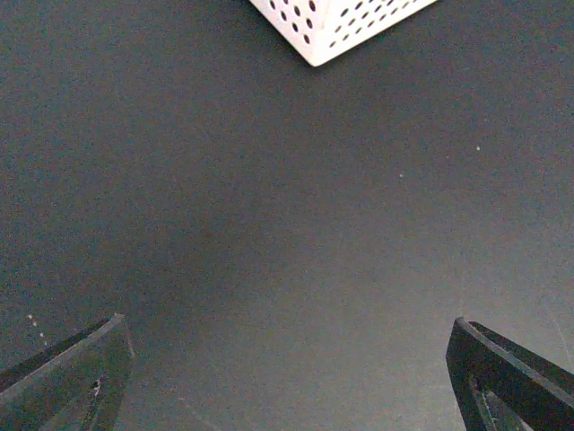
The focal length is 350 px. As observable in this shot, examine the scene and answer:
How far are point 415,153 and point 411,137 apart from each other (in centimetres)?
1.5

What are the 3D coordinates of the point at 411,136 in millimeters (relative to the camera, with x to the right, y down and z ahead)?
(105, -69, 298)

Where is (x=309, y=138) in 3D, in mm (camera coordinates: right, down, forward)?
(18, -64, 285)

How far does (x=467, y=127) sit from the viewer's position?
308mm

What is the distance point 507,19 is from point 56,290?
470 mm

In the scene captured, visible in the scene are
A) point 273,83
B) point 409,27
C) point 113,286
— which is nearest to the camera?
point 113,286

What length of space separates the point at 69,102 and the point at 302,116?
0.18 metres

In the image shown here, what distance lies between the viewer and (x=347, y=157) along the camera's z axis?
0.932 feet

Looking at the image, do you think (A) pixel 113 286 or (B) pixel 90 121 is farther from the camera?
(B) pixel 90 121

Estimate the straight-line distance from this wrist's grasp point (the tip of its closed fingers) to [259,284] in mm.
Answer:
151

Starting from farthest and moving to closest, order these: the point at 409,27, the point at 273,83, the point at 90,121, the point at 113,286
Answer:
the point at 409,27 > the point at 273,83 > the point at 90,121 > the point at 113,286

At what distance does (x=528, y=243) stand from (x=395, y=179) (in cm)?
11.9

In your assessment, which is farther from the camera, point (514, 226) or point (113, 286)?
point (514, 226)

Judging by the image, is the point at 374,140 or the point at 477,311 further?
the point at 374,140

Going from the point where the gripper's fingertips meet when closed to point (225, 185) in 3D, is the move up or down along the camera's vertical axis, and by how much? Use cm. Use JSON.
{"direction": "up", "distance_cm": 5.8}

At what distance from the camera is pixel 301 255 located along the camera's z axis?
10.02 inches

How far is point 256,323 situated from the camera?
23.6 cm

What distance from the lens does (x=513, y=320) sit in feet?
0.85

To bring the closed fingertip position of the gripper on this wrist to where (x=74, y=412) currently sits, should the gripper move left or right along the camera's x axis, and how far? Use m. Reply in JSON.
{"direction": "left", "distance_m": 0.050}

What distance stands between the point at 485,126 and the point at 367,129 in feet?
0.36

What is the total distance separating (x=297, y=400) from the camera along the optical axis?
0.737 ft

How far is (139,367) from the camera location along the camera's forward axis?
22.0 centimetres

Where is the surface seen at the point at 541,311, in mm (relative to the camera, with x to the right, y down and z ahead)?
(192, 70, 263)

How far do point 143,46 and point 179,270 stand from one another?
0.20 meters

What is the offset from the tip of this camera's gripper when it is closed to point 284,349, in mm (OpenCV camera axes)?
(-3, 54, 138)

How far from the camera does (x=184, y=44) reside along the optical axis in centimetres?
30.0

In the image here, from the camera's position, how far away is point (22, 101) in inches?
10.48
